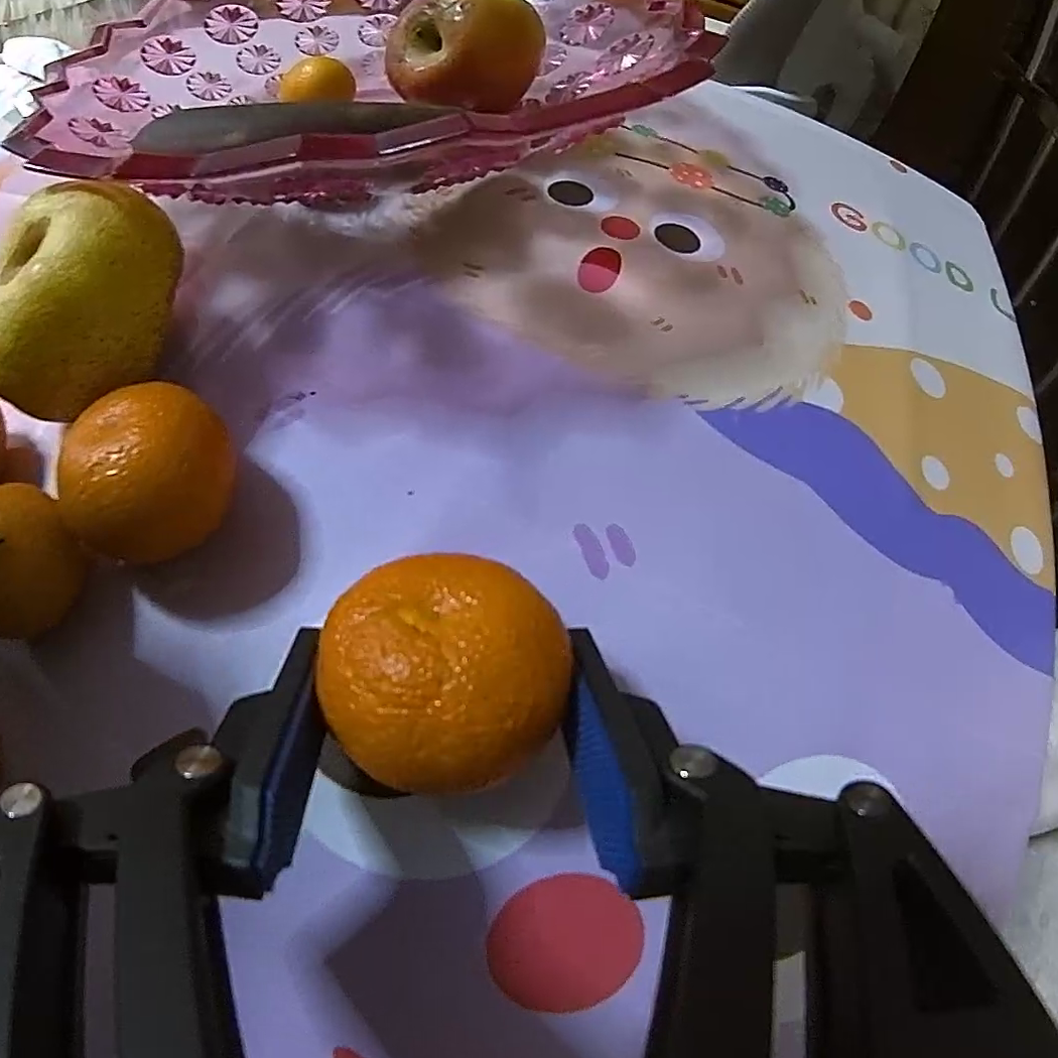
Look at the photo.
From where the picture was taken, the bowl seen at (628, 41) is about 20 centimeters away.
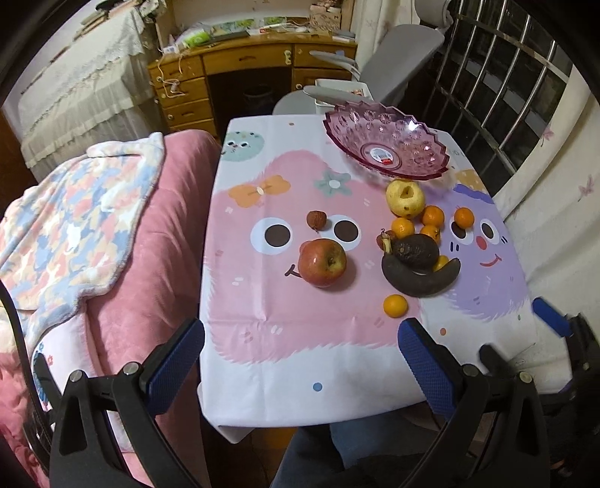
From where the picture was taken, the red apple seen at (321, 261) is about 29 centimeters away.
